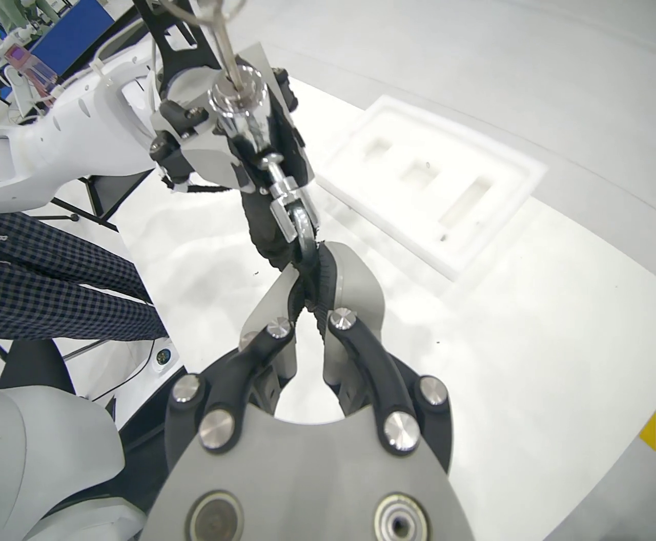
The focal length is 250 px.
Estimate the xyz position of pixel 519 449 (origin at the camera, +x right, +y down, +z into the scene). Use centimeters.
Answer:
(24.2, 23.1, 26.9)

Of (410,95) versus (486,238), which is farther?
(410,95)

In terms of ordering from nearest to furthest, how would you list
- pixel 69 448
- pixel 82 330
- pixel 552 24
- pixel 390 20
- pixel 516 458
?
pixel 516 458
pixel 69 448
pixel 82 330
pixel 552 24
pixel 390 20

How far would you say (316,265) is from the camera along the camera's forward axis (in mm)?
110

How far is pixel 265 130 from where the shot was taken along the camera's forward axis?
8.5 cm

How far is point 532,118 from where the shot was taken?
3.331 feet

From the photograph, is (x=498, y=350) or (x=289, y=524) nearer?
(x=289, y=524)

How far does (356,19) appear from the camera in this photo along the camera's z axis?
5.174 ft

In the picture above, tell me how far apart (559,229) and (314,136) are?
46.6 cm

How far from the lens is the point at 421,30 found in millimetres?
1374

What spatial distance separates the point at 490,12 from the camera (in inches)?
50.24

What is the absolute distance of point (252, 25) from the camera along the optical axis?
77.15 inches

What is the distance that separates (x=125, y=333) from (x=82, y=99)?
93.4 centimetres

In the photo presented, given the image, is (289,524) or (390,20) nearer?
(289,524)

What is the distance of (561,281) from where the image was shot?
313mm

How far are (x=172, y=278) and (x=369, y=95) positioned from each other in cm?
138.5

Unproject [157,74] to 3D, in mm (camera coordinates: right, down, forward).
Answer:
(-126, -143, 178)

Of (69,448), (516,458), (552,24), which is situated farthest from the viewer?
(552,24)

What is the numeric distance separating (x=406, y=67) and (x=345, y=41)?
522 millimetres

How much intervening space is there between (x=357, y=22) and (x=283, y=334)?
2221 mm

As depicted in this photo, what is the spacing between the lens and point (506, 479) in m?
0.263

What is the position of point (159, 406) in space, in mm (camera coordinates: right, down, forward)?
(-488, 445, 711)

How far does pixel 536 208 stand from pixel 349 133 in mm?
328
